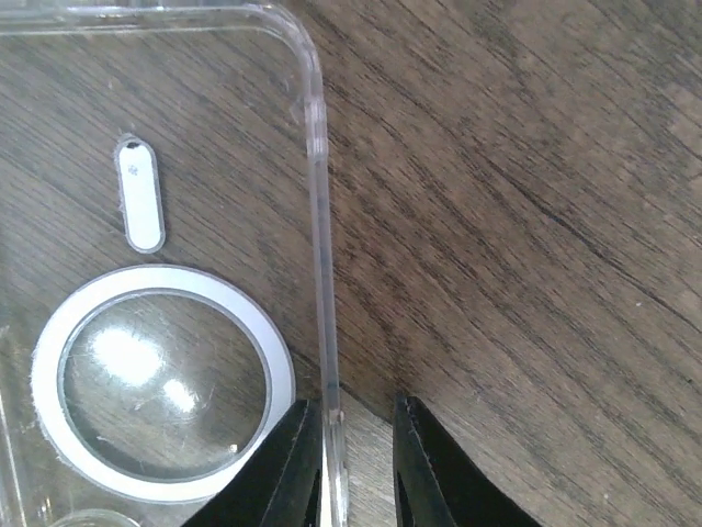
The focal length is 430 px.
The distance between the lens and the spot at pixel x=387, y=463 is 10.3 centimetres.
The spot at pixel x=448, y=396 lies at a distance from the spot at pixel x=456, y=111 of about 6.3 centimetres.
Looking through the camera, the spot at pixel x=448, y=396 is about 10.0 centimetres away.
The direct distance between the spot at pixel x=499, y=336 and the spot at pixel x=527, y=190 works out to 3.3 centimetres.
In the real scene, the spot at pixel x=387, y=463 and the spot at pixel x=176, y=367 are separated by 5.4 centimetres, point to point.
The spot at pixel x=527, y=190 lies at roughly 9.2 centimetres from the camera.
